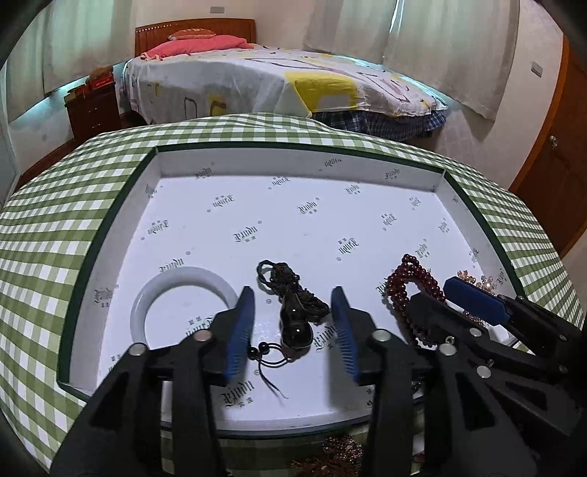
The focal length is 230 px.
Camera distance of the surface at [431, 253]? In inches, please.
Answer:
Depth: 6.9 inches.
What is the depth value of the surface at [153, 308]? In inches, please.
Answer:
Depth: 4.5 inches.
distance camera the surface at [113, 349]
In inches, please.
Answer:
Estimated at 3.5 inches.
